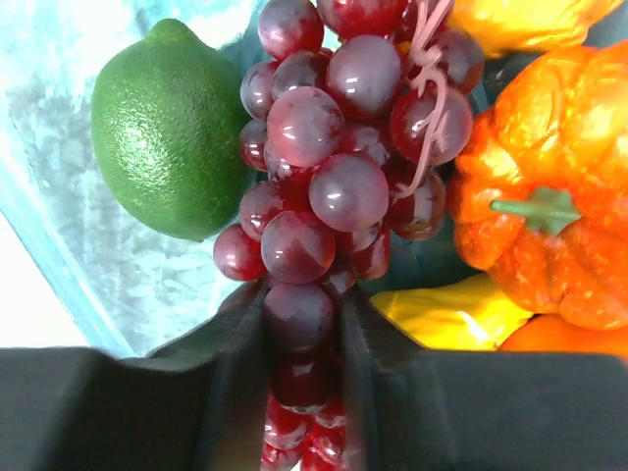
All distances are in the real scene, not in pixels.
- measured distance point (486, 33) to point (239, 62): 4.3 inches
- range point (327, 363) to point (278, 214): 1.8 inches
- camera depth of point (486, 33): 4.6 inches
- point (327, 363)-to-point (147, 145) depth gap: 1.1 inches
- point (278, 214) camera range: 4.3 inches
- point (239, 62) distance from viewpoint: 7.0 inches
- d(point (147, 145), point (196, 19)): 3.1 inches
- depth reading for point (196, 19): 7.0 inches
